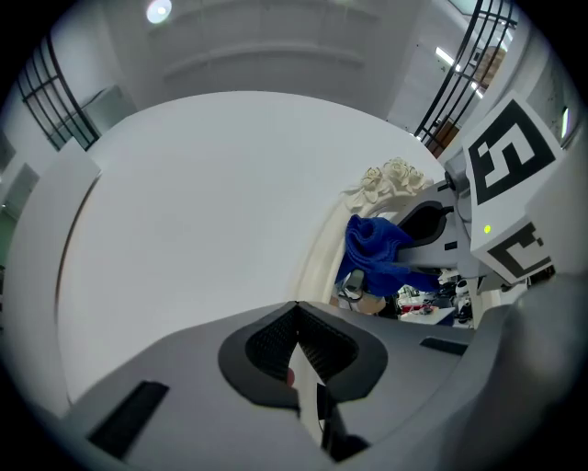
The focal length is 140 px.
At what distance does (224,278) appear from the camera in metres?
0.142

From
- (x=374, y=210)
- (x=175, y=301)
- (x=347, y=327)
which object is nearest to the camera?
(x=347, y=327)

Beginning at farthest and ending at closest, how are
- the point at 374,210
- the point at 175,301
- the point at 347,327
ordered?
the point at 374,210
the point at 175,301
the point at 347,327

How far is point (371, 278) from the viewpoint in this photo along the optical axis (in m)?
0.146

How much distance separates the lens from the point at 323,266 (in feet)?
0.501

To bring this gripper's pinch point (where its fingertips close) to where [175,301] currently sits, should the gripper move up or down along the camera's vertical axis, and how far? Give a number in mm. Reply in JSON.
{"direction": "down", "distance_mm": 26}

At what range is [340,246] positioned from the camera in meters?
0.164

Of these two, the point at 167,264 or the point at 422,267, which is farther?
the point at 167,264

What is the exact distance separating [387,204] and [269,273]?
225mm

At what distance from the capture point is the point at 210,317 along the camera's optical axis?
0.122 meters

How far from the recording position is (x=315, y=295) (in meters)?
0.139

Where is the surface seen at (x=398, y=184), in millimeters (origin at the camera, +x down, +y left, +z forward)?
(-90, -188, 212)

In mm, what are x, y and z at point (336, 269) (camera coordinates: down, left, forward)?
(41, -47, 154)

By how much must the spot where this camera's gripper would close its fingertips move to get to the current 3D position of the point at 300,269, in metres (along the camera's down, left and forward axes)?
(-0.012, 0.002, 0.042)

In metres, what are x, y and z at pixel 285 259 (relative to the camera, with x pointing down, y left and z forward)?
(0.031, 0.012, 0.159)

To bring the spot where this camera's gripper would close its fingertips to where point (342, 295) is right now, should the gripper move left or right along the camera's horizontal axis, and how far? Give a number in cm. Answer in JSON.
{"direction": "right", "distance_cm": 5.0}

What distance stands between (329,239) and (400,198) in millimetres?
180

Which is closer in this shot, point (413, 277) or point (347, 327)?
point (347, 327)

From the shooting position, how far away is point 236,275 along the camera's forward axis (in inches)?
5.73

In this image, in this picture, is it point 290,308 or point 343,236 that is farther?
point 343,236

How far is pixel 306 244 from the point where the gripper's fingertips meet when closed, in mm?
70

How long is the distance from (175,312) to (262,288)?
111 millimetres

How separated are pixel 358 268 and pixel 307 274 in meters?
0.059

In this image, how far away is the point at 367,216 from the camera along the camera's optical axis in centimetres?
19.5

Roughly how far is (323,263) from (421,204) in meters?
0.130

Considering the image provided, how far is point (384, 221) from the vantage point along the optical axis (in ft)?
0.438
